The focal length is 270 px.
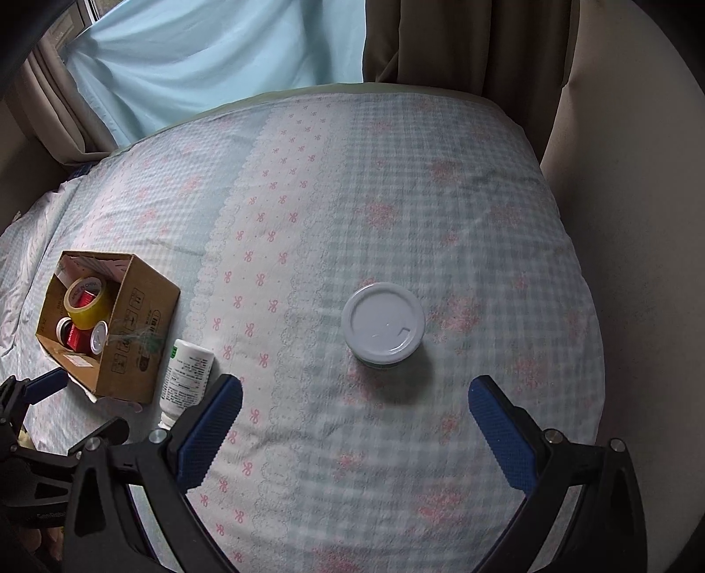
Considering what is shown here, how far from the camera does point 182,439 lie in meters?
0.064

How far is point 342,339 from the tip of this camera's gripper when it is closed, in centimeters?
14.1

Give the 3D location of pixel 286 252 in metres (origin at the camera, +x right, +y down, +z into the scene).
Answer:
(-0.081, -0.060, 0.317)

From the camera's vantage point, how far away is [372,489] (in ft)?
0.678

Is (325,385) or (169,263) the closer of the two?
(325,385)

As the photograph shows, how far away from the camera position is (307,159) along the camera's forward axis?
0.378 m

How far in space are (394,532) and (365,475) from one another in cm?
6.8

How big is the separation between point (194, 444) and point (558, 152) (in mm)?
775

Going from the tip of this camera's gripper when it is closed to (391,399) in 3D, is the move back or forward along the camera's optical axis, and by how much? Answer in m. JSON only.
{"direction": "forward", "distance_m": 0.111}

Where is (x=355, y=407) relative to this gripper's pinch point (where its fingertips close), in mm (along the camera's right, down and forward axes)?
(1, 63, 113)

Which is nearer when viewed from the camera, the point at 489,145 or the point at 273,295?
the point at 273,295

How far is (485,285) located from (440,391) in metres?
0.122

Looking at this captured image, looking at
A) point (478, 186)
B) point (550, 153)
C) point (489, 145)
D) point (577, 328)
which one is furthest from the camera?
point (550, 153)

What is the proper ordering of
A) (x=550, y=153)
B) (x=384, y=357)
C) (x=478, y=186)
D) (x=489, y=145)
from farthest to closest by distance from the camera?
(x=550, y=153)
(x=489, y=145)
(x=478, y=186)
(x=384, y=357)

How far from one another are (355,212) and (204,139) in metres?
0.451

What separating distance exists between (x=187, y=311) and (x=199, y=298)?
26 mm

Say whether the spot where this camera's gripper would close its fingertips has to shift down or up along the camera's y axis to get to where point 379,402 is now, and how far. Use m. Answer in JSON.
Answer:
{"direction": "down", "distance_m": 0.057}

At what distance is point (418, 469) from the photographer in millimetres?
209

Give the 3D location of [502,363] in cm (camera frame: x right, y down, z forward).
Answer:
(14.8, 6.1, 23.4)

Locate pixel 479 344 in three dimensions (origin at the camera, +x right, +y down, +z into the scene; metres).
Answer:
(0.124, 0.041, 0.245)

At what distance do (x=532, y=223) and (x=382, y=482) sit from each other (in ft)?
1.177

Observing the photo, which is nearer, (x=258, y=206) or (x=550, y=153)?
(x=258, y=206)

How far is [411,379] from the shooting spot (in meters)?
0.244

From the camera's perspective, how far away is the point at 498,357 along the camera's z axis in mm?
237

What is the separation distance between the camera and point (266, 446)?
23.6 cm

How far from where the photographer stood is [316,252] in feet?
1.020

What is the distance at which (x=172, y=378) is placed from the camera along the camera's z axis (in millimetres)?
228
